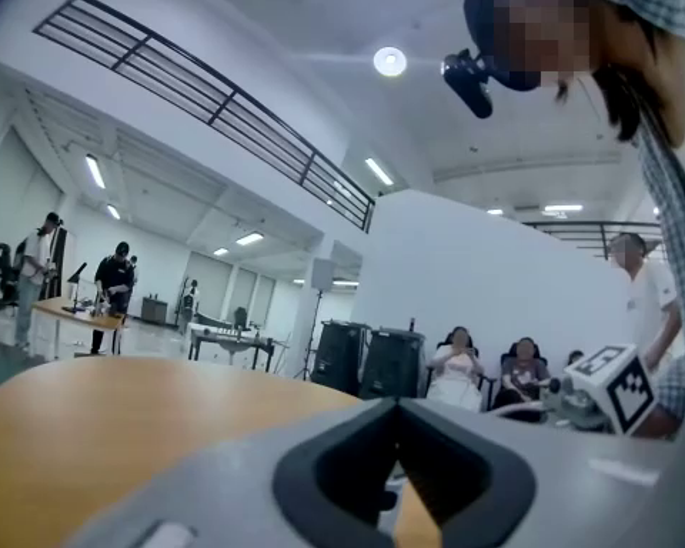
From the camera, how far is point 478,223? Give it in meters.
About 2.411 meters.
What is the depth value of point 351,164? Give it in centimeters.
About 471.9 centimeters.
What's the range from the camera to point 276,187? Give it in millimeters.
About 2514 millimeters.
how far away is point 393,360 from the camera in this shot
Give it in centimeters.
About 194.6 centimeters.
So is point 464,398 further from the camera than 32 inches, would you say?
Yes.
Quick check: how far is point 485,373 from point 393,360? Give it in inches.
About 40.7 inches.
